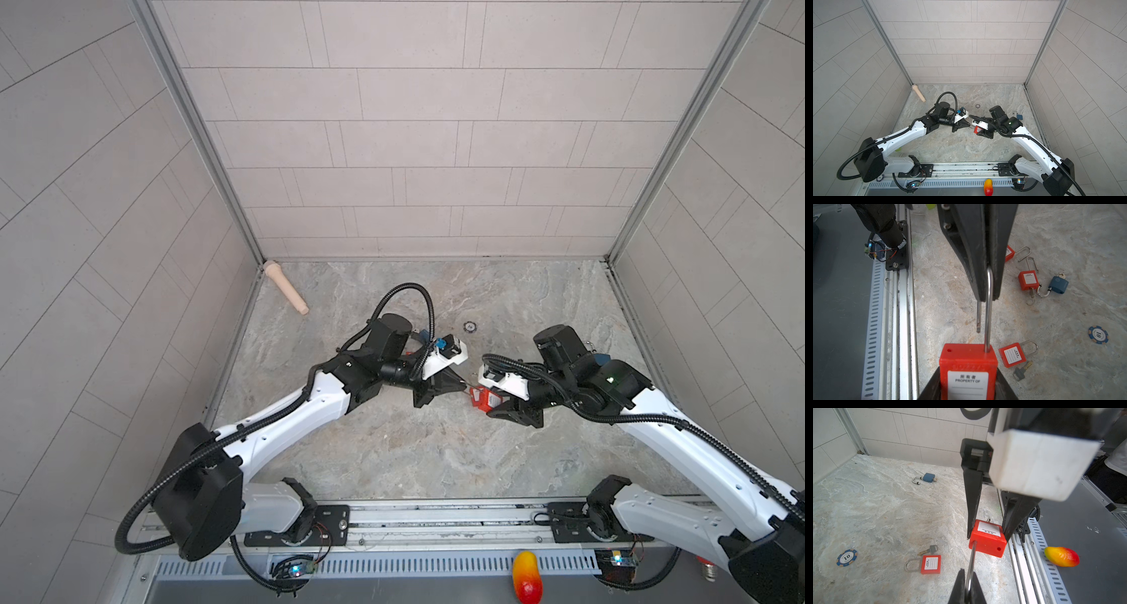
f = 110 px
* **Euclidean the red padlock seen at (967, 362)–the spot at (906, 366):** 10 inches
* **distance the spot at (864, 288) to the key seen at (1020, 372):** 19 inches
* **the key seen at (1020, 372) observed depth:** 10 inches
